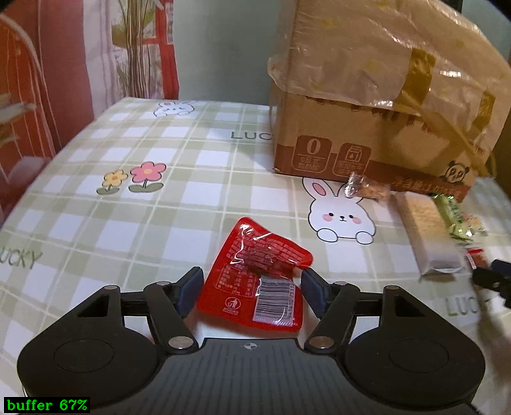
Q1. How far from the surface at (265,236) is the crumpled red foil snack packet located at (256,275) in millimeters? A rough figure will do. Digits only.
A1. 26

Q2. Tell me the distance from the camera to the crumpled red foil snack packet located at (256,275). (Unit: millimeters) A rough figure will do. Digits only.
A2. 144

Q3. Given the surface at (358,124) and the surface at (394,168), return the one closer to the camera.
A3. surface at (358,124)

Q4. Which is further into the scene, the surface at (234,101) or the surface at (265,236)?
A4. surface at (234,101)

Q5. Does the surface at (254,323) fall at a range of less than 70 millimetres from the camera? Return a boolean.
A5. false

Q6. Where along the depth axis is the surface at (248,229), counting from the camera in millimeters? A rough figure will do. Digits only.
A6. 160

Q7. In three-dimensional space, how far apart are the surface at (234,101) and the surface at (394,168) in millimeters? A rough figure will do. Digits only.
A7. 1175

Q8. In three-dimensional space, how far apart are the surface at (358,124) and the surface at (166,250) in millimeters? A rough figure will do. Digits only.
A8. 200

